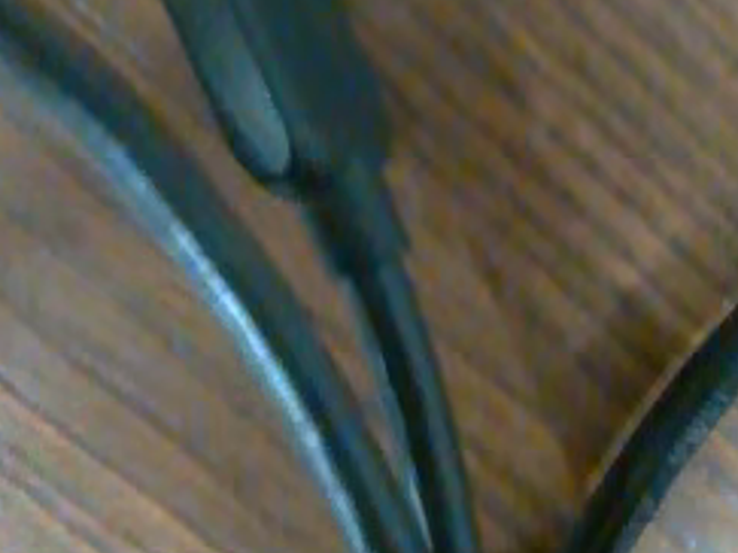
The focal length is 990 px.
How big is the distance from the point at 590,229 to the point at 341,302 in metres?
0.025

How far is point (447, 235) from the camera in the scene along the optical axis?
0.318 ft

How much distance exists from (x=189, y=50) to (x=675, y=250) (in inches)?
1.92

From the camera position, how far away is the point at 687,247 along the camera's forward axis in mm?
96

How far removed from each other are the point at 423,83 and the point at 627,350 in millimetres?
33

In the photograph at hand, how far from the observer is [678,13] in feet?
0.306

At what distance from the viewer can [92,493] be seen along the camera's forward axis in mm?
102

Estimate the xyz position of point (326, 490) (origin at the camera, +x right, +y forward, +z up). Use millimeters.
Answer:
(-4, 92, -20)

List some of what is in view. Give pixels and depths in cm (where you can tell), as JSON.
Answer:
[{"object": "cables", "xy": [414, 426]}, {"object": "small plug", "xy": [268, 44], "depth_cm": 8.4}]

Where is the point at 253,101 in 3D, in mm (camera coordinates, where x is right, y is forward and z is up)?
(-9, 84, 14)

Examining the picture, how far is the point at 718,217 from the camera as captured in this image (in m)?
0.095

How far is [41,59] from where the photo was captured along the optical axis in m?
0.090

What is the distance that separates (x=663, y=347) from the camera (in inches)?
3.81

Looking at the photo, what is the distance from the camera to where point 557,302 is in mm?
97
